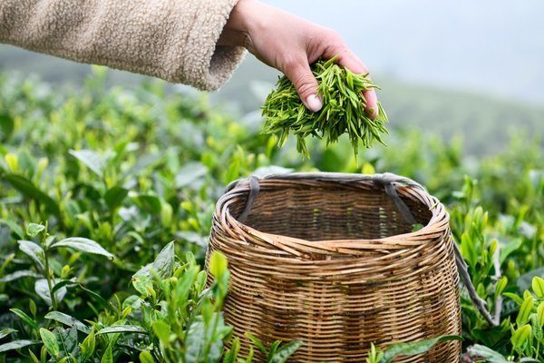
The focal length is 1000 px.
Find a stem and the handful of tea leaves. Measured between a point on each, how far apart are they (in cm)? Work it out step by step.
Stem: at (49, 280), depth ≈ 105.3 cm
Handful of tea leaves: at (331, 112), depth ≈ 99.8 cm
Gap in the image plane ≈ 34.0 cm
Depth gap = 105.3 − 99.8 = 5.5 cm
Distance = √(gap in the image plane² + depth gap²) = √(34.0² + 5.5²) = 34.4 cm
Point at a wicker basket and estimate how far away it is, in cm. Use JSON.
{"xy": [339, 264], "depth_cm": 89.4}
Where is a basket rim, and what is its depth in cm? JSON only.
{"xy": [339, 243], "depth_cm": 89.9}
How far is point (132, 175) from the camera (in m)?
1.397
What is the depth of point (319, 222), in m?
1.132
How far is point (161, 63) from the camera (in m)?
1.068
